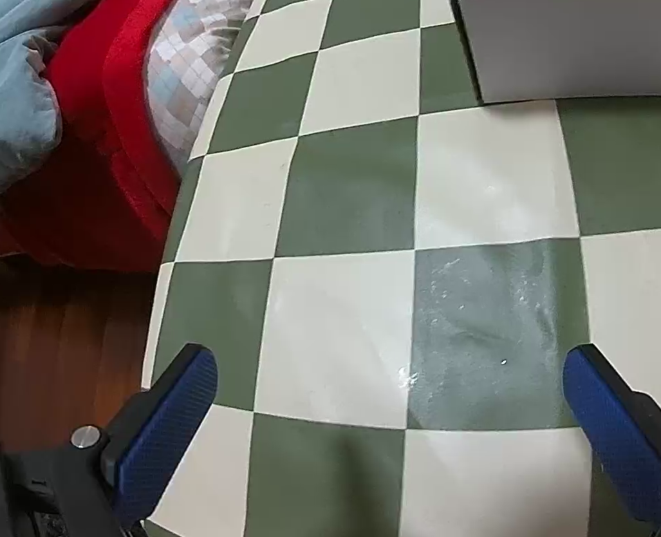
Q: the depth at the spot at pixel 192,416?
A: 100 millimeters
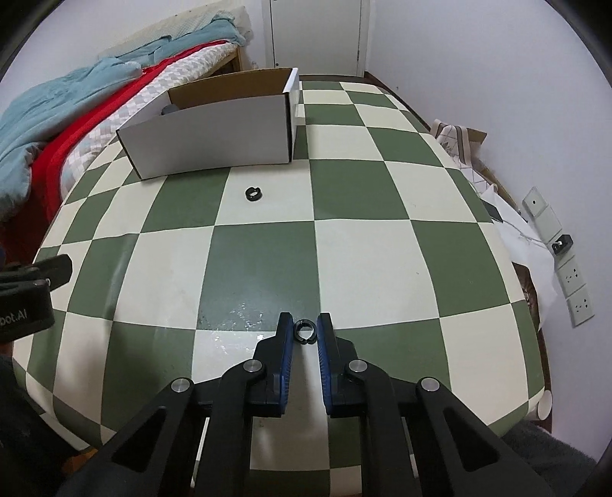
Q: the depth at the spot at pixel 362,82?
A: 1590 millimeters
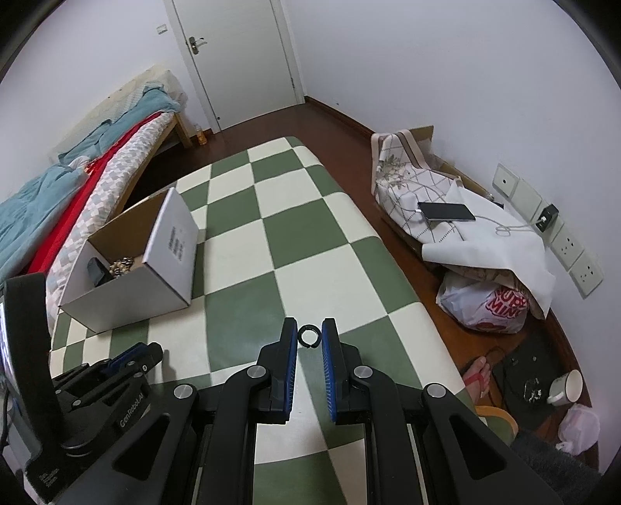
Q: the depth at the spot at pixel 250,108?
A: 1825 millimeters
